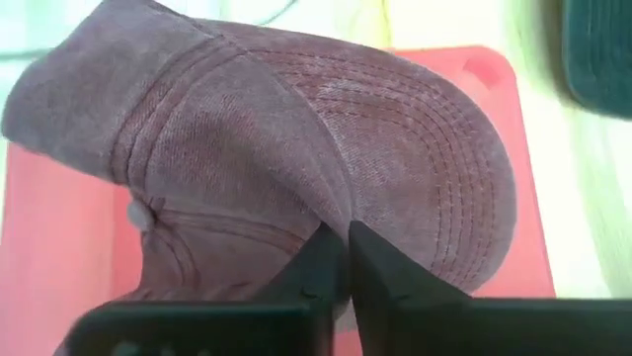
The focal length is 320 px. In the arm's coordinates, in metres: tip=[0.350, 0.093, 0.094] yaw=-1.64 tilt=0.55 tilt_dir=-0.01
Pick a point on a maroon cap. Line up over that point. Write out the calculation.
Maroon cap: at (269, 132)
Where the gripper would land: (336, 237)
Error right in the picture ≈ -0.024 m
Error up in the picture ≈ 0.031 m
Picture right, in the arm's axes = (cos(yaw), sin(yaw)) = (cos(-1.64), sin(-1.64)) = (-0.069, -0.998)
Picture up, in the arm's axes = (-sin(yaw), cos(yaw)) = (0.998, -0.069)
Move = error right * picture right + error up * picture up = -0.024 * (-0.069, -0.998) + 0.031 * (0.998, -0.069) = (0.033, 0.022) m
Target = tip + move = (0.350, 0.093) + (0.033, 0.022) = (0.383, 0.115) m
Length of the move = sqrt(0.033^2 + 0.022^2) = 0.040 m
Lined up to begin with (within 0.02 m)? 0.040 >= 0.02, so no
